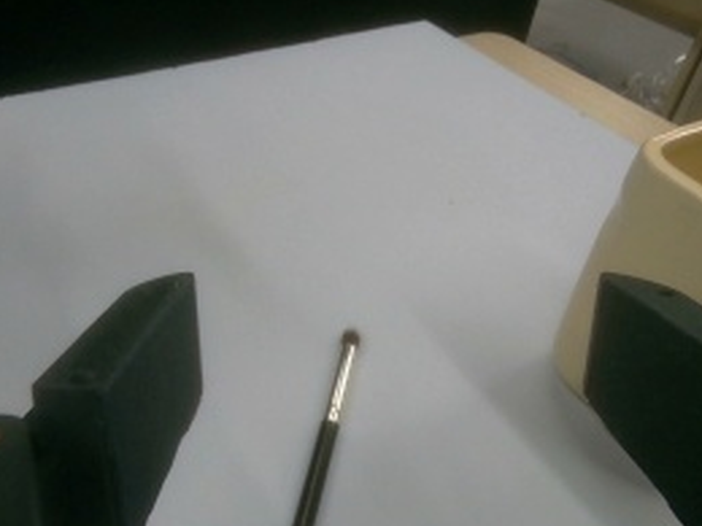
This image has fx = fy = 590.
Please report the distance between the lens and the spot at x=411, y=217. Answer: Around 34 cm.
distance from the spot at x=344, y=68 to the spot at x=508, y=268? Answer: 24 cm
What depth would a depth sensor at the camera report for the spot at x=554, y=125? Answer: Roughly 43 cm.
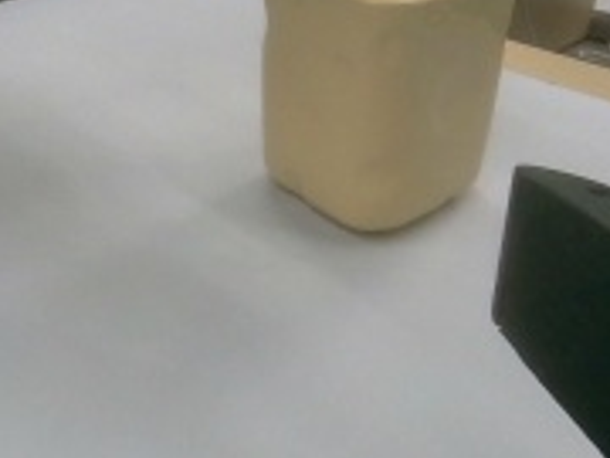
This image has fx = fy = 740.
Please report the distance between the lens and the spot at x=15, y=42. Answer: Around 51 cm.
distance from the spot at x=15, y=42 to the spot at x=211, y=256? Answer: 29 cm
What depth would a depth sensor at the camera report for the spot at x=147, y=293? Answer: Roughly 30 cm.
